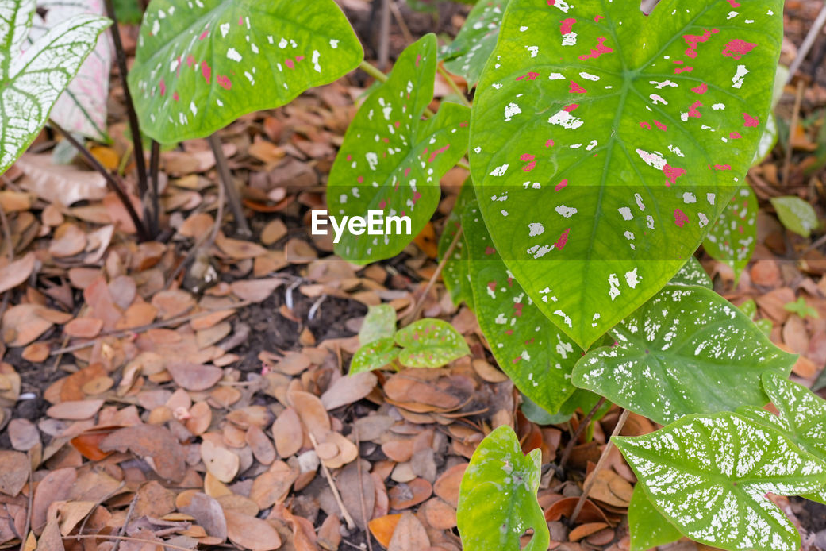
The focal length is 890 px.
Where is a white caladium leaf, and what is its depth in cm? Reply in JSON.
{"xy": [725, 480], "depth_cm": 47.0}
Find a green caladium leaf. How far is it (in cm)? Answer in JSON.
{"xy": [616, 121], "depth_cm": 49.3}
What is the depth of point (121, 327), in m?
0.728
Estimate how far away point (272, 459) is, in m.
0.646
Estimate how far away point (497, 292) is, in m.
0.582
